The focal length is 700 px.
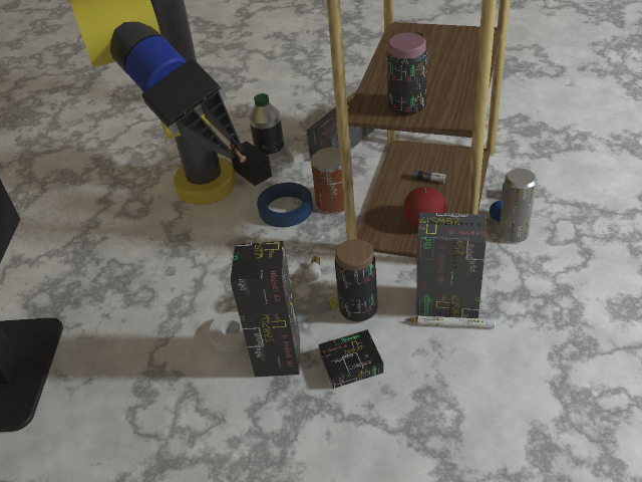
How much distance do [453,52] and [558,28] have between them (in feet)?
2.44

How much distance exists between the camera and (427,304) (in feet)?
3.72

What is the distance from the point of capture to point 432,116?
3.542ft

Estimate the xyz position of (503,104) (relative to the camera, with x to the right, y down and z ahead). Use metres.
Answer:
(0.412, -0.307, 1.579)

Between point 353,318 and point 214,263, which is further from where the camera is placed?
point 214,263

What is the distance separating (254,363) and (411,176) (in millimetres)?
533

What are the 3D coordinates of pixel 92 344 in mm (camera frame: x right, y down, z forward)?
(-382, 174, 1170)

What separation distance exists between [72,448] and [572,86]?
1.29 m

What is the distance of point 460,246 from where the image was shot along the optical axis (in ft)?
3.39

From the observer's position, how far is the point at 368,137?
1.53m

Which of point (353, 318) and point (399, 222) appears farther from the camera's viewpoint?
point (399, 222)

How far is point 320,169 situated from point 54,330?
0.54 metres

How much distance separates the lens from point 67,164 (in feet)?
5.12

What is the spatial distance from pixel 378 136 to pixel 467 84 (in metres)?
0.41

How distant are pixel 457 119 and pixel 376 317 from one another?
0.35m

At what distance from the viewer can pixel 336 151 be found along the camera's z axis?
1.32 metres

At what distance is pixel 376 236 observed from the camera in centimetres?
128.9

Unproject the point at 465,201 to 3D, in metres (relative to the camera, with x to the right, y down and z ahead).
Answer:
(0.278, -0.076, 1.339)

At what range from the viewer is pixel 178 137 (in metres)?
1.34

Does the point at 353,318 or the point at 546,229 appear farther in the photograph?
the point at 546,229

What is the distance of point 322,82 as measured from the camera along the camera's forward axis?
171.8 cm
